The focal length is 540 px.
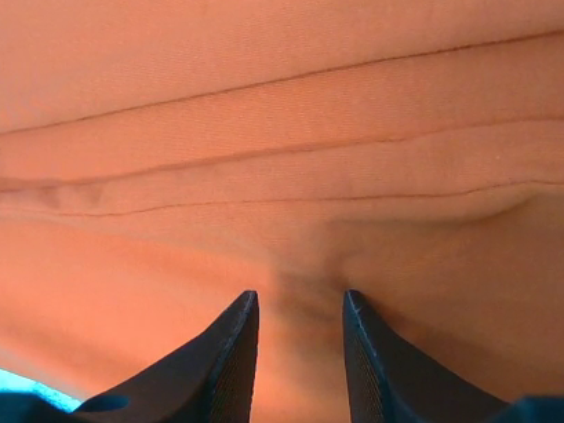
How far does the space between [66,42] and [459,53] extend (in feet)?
0.44

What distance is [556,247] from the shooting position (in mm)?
112

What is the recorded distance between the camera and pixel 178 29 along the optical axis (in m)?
0.16

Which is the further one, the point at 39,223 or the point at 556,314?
the point at 39,223

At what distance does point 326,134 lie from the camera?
139mm

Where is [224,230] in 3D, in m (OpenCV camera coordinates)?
(-0.017, 0.006, 0.162)

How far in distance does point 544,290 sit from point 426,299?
0.03 meters

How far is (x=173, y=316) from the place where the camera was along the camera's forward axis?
0.19 metres

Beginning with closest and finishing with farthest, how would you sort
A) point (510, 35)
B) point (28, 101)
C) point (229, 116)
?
point (510, 35) → point (229, 116) → point (28, 101)

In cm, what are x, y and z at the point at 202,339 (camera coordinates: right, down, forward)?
(-1.6, 2.5, 10.6)

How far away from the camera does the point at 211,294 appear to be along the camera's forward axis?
0.18m

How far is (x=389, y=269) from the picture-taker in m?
0.14

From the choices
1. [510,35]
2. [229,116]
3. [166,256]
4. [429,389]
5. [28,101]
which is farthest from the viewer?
[28,101]

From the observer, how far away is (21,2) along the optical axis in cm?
19.9

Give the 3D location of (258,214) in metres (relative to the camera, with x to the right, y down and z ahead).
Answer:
(-0.007, 0.001, 0.155)

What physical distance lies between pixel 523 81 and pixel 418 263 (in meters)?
0.05

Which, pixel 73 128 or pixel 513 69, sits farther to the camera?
pixel 73 128

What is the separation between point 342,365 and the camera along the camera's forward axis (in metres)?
0.15

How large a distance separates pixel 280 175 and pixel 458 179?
0.163 feet

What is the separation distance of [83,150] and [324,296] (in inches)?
4.19

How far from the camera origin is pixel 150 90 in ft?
0.55

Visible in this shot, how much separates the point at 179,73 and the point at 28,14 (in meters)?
0.08
